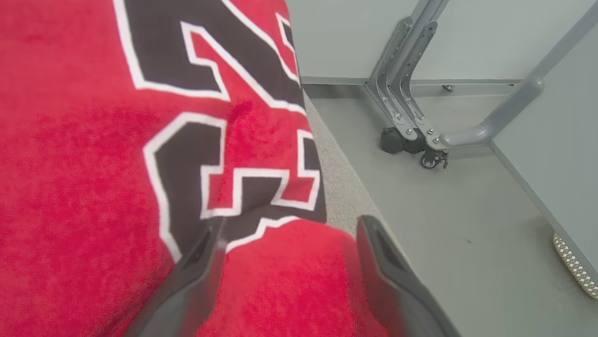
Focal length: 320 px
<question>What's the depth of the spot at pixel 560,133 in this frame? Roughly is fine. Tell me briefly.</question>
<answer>546 millimeters.</answer>
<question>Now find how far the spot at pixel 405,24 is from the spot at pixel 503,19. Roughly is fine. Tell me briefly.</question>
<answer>Around 297 millimeters, point to point.</answer>
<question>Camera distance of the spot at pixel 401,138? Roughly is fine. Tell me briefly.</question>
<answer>Close to 699 millimeters.</answer>
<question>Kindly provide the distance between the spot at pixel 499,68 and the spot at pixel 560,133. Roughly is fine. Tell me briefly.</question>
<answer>Estimated: 491 millimeters.</answer>
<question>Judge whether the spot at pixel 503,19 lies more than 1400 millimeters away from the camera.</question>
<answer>no</answer>
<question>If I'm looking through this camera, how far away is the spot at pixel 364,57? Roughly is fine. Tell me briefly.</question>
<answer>Roughly 751 millimeters.</answer>
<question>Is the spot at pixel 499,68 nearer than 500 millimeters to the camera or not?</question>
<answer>no</answer>
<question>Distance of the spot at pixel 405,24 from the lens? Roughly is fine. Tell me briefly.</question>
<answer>I'd say 705 millimeters.</answer>
